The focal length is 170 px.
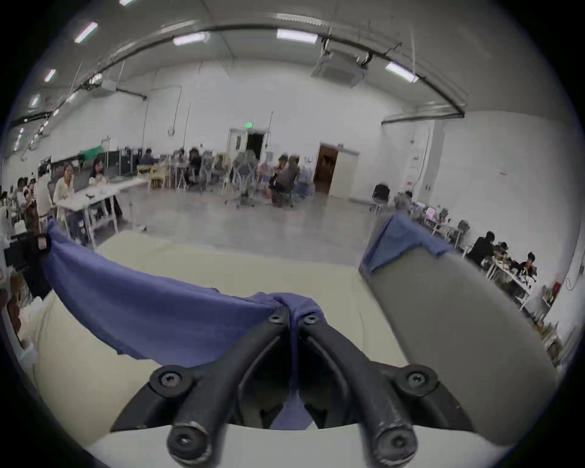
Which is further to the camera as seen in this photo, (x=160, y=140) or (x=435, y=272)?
(x=160, y=140)

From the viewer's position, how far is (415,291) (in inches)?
25.12

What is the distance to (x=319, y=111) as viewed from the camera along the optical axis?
5.56m

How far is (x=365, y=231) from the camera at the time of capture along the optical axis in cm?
396.1

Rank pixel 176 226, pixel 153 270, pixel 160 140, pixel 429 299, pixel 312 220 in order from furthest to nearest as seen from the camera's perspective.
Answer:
pixel 160 140, pixel 312 220, pixel 176 226, pixel 153 270, pixel 429 299

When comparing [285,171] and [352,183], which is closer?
[285,171]

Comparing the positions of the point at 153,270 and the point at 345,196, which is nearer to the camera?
the point at 153,270

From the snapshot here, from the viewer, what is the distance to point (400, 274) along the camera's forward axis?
75.8cm

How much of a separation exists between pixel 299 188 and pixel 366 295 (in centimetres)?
518.4

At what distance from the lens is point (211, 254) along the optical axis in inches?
42.30

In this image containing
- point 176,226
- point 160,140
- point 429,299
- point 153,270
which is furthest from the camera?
point 160,140

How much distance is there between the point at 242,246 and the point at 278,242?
56.9cm

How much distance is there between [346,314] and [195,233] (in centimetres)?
229.2

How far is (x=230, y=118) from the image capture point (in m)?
5.48

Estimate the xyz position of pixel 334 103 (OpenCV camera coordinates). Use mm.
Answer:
(1639, -5126, 5395)

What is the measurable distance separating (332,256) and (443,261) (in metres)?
2.01

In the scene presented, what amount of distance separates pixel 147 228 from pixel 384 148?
821.7cm

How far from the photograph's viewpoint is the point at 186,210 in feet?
9.70

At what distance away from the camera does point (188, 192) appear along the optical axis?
4.09 meters

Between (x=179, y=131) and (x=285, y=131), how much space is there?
4.49m

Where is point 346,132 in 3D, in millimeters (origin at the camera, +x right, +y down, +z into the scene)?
(2138, -4035, 5924)

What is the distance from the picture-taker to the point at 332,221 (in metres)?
4.00

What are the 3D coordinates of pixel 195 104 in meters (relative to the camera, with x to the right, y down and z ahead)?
(-3.955, -5.254, 5.010)
